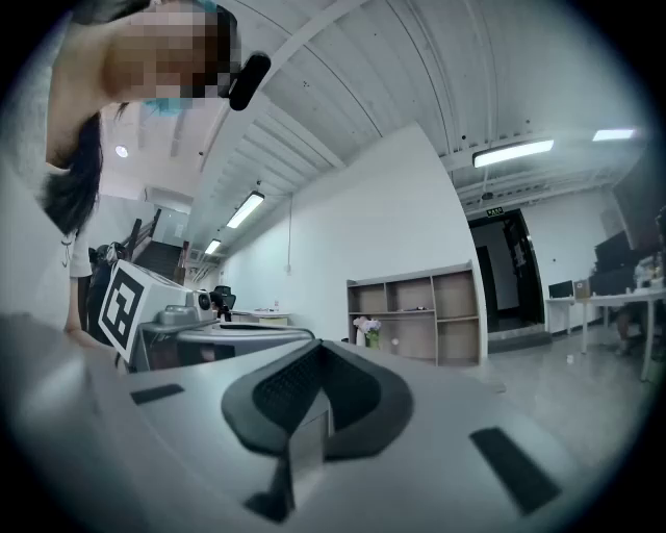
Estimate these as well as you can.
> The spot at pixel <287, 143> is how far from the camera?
Somewhere near 157.4 cm.
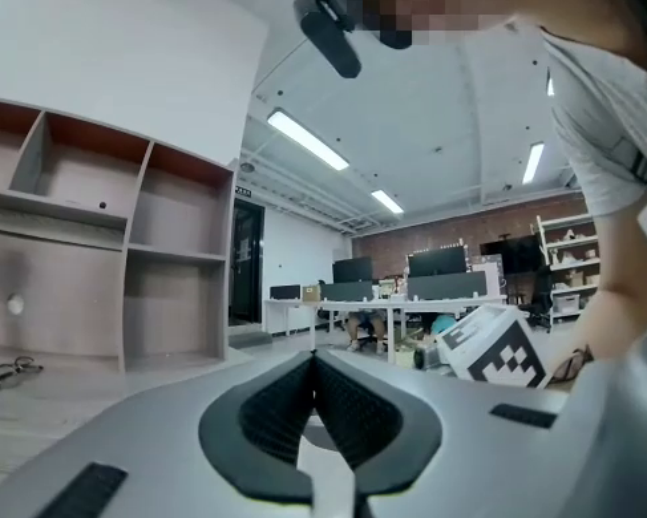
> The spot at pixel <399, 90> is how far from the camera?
Somewhere near 172.3 cm.
